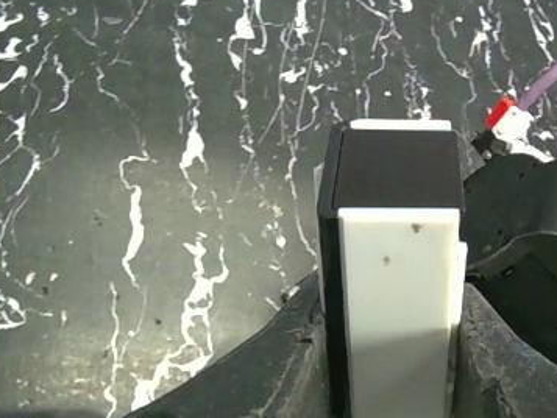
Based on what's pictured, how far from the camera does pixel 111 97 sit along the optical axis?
18.11 inches

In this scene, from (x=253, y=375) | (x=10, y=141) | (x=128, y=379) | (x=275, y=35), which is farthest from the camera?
(x=275, y=35)

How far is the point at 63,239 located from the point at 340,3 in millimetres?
289

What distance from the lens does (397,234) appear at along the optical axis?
0.328ft

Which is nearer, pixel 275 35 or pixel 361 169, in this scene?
pixel 361 169

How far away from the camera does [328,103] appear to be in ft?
1.691

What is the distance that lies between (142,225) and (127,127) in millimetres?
67

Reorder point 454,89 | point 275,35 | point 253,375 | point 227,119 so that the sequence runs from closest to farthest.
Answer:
point 253,375, point 227,119, point 275,35, point 454,89

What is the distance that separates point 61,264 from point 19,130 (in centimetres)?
8.6

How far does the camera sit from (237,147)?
477 millimetres

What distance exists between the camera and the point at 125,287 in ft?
1.376

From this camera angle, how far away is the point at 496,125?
357 millimetres

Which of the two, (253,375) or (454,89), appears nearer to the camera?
(253,375)

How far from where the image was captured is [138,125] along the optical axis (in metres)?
0.459

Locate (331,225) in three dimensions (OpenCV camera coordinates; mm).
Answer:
(8, 2, 102)

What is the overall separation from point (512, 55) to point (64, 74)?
388 mm

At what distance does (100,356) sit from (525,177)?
0.268 meters

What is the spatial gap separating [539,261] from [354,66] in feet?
1.126

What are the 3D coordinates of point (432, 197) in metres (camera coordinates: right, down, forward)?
(0.024, -0.002, 0.102)

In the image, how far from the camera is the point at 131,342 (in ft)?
1.343

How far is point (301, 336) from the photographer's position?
0.355 feet

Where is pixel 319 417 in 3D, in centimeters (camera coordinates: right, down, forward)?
(0.7, 3.2, 10.5)
